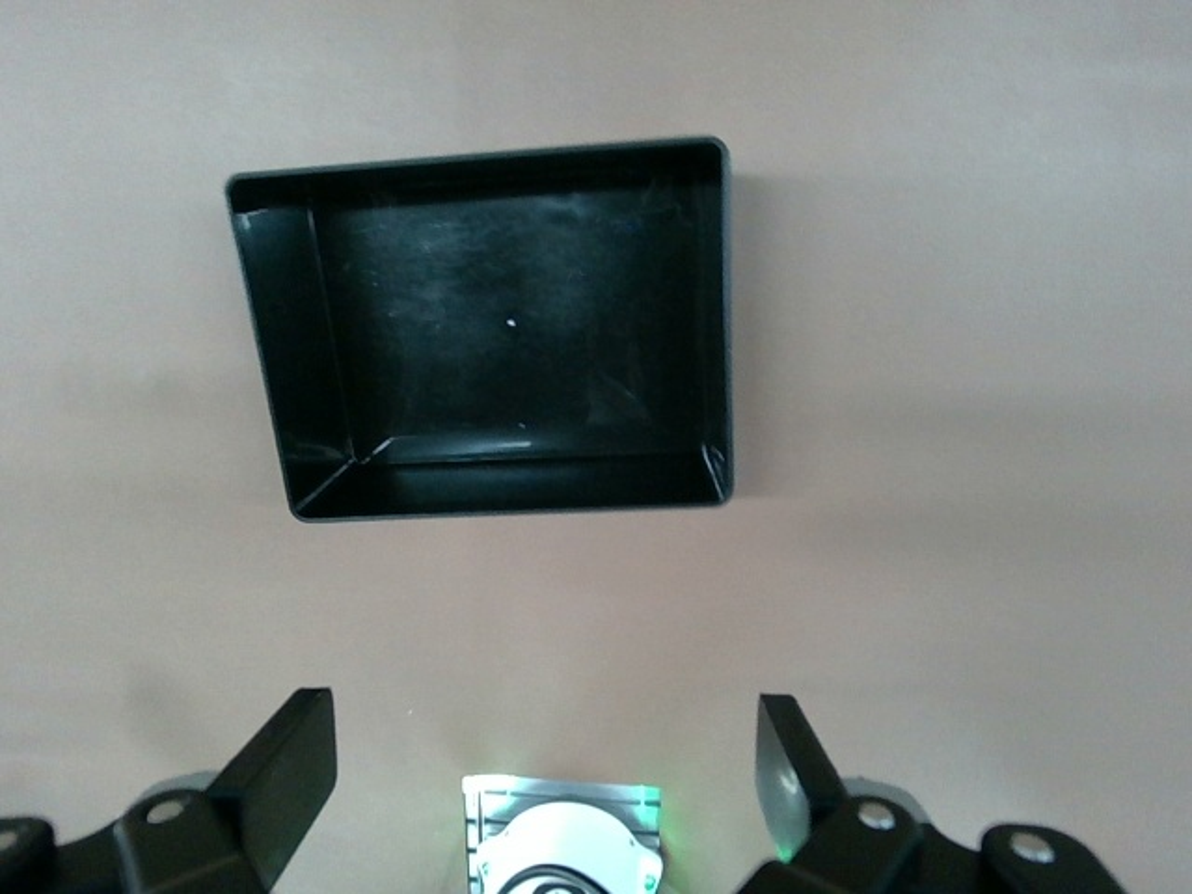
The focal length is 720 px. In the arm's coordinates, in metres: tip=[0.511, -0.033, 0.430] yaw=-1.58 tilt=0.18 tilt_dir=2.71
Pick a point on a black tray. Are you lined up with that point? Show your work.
Black tray: at (494, 330)
Spot straight below the gripper: (622, 373)
Gap right in the picture ≈ -0.102 m
Gap up in the picture ≈ 0.034 m
Picture right, in the arm's axes = (cos(yaw), sin(yaw)) = (cos(-1.58), sin(-1.58)) = (-0.009, -1.000)
Picture up, in the arm's axes = (-sin(yaw), cos(yaw)) = (1.000, -0.009)
Move = gap right × picture right + gap up × picture up = -0.102 × (-0.009, -1.000) + 0.034 × (1.000, -0.009) = (0.035, 0.102) m
Target = tip + move = (0.511, -0.033) + (0.035, 0.102) = (0.546, 0.069) m
Length of the move = √(0.035² + 0.102²) = 0.108 m
Lined up (within 0.02 m)? 0.108 ≥ 0.02, so no
